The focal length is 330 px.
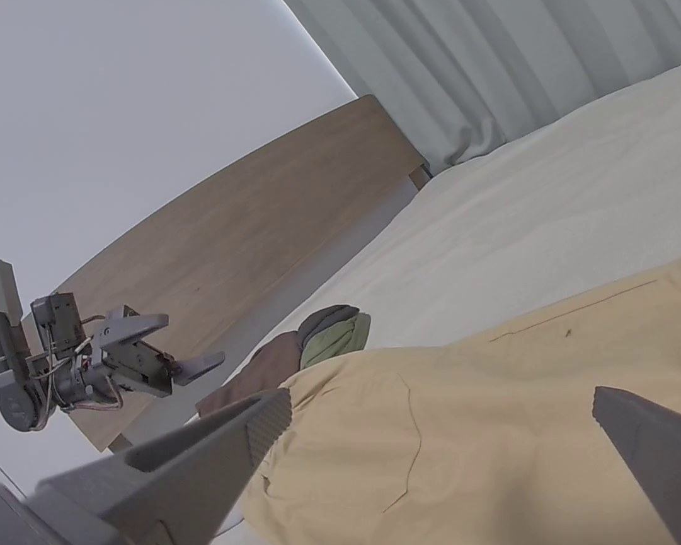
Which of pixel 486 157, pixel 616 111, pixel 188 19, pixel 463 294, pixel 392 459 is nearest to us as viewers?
pixel 392 459

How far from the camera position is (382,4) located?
3.175ft

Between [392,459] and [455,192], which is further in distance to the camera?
[455,192]

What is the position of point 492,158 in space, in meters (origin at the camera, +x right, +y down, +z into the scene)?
(0.467, -0.357, 0.910)

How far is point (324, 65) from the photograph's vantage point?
130.3 cm

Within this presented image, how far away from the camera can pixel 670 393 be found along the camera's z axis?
110 millimetres

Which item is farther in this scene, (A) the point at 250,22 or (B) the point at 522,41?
(A) the point at 250,22

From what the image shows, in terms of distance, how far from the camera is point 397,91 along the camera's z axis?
115.5 centimetres

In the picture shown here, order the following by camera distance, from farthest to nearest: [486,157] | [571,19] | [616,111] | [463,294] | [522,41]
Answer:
[486,157], [522,41], [571,19], [616,111], [463,294]

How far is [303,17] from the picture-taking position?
1205 millimetres

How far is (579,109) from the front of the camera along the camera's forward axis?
0.695 m

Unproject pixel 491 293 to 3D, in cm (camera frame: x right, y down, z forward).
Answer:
(17.0, 2.7, 34.8)

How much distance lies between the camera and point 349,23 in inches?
42.98

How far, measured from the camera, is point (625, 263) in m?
0.211

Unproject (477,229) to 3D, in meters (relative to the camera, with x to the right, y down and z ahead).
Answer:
(0.237, -0.074, 0.536)

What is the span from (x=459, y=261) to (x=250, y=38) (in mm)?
1306

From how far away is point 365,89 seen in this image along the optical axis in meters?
1.265

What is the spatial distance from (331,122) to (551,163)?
0.891 m

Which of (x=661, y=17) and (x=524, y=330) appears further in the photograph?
(x=661, y=17)

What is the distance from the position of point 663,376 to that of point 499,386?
11.3cm

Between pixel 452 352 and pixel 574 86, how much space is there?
0.956 metres

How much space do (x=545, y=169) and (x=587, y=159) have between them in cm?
10.5

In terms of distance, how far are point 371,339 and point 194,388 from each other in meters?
0.679
